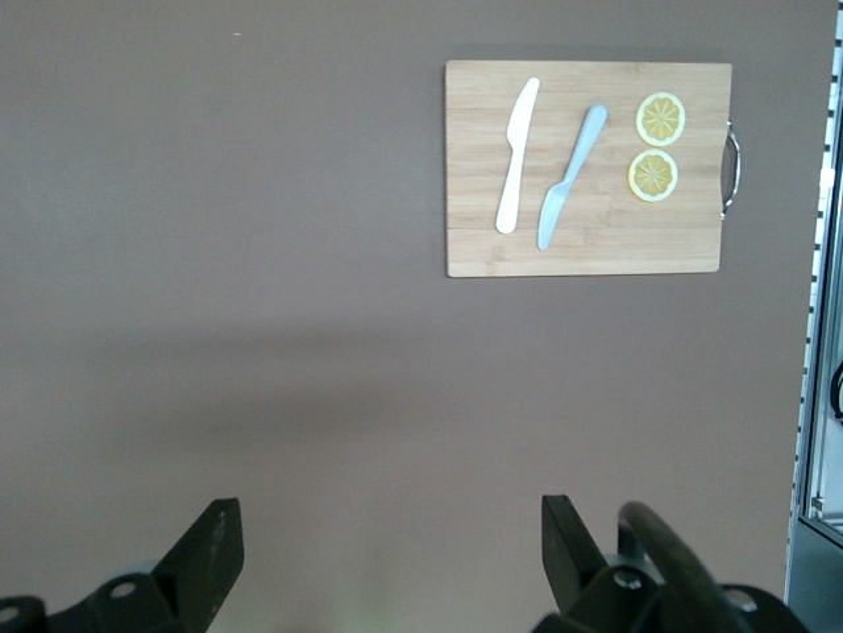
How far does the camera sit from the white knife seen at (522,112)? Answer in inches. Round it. Depth: 22 in.
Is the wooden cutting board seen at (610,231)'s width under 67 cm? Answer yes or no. Yes.
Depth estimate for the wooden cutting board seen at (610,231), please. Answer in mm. Depth: 591 mm.
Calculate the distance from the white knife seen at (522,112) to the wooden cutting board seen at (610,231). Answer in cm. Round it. Roughly 17 cm in a straight line.
